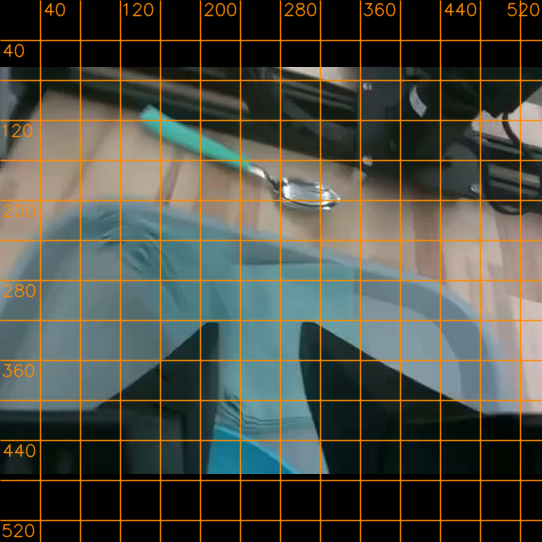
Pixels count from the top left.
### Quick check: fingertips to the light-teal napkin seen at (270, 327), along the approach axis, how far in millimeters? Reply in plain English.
About 144 mm along the axis.

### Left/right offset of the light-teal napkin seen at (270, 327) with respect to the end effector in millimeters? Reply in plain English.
That's 23 mm right.

